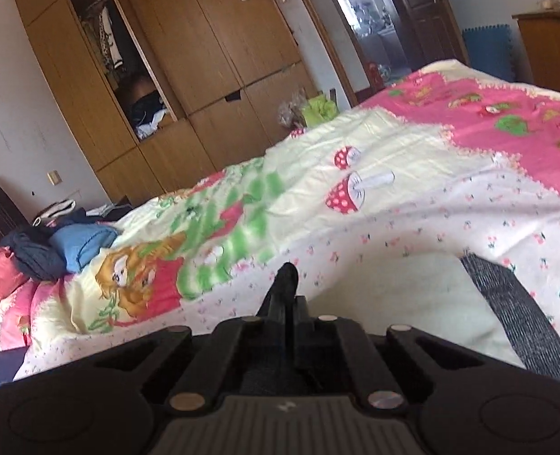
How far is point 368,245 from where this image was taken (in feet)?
1.343

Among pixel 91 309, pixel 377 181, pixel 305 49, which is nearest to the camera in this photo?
pixel 377 181

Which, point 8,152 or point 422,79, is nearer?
point 422,79

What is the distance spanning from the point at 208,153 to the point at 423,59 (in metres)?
1.960

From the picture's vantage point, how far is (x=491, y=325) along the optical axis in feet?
0.607

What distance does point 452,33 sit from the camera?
1.718 metres

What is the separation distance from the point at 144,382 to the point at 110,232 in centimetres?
112.4

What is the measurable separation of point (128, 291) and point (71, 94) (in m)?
2.076

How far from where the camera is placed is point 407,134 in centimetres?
62.6

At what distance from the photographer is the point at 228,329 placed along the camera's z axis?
86 mm

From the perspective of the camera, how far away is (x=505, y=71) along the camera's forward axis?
153.7cm

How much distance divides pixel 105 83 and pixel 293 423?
8.105ft

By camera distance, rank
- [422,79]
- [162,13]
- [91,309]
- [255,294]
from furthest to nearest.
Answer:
1. [162,13]
2. [422,79]
3. [91,309]
4. [255,294]

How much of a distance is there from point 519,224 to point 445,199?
5.78 inches

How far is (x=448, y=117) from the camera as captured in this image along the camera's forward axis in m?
0.636

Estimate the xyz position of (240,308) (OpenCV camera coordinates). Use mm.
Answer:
(-54, 111, 452)

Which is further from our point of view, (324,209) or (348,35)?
(348,35)

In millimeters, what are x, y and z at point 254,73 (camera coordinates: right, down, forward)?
(-162, -977, 1983)

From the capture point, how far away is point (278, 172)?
0.833 meters

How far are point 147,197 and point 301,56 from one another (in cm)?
148.2

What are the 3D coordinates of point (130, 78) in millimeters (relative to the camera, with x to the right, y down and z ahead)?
(-1055, -1042, 2031)

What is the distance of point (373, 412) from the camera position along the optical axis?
5.4 centimetres

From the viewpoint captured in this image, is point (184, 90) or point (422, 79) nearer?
point (422, 79)
